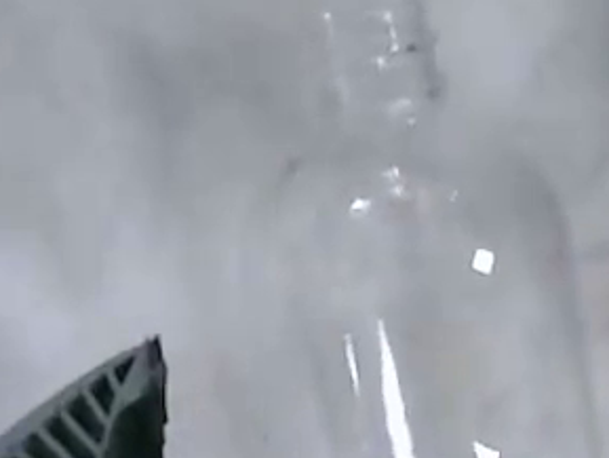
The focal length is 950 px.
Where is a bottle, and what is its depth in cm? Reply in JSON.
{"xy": [409, 300], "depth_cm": 15.3}
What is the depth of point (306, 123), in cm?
14.5
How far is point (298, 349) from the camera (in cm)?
15.2
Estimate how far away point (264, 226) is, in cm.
14.7
